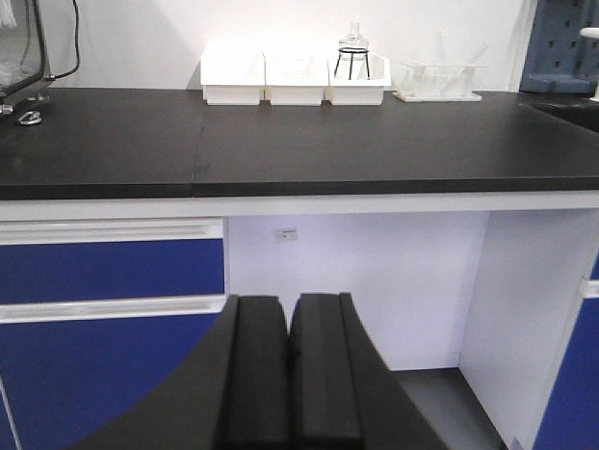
Point [389, 53] appears at a camera distance of 1349 millimetres.
Of point [116, 324] and point [507, 294], the one nearer the lens is point [116, 324].
Point [346, 31] sits 1303 millimetres from the camera.
Measured point to point, point [389, 53] and point [26, 127] are 946 millimetres apart.
Weighing point [476, 26] against point [26, 127] for camera distance, the nearer is point [26, 127].
By my estimate, point [384, 72] is 1179 millimetres from the camera.
